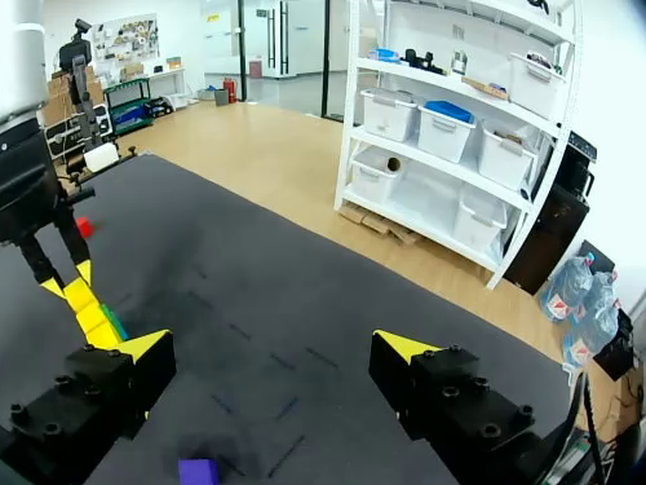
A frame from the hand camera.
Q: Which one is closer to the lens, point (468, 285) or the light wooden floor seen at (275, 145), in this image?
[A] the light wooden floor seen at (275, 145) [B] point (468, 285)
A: [B]
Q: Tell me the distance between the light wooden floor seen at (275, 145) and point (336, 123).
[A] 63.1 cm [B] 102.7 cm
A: [B]
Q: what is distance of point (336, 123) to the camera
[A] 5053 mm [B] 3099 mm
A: [B]
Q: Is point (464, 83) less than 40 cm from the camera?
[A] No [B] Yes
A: [A]
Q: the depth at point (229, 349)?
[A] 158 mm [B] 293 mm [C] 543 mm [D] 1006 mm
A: [B]
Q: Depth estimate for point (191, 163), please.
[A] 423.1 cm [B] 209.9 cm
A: [B]
